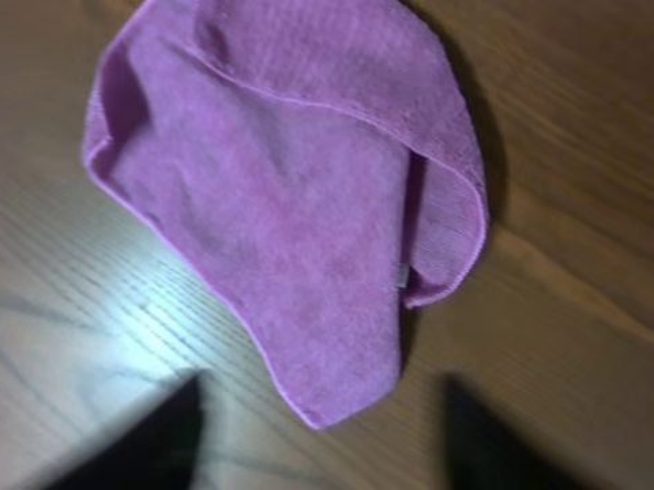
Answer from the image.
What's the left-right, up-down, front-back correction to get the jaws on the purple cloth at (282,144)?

Left 2.4 cm, then up 1.2 cm, then forward 20.5 cm

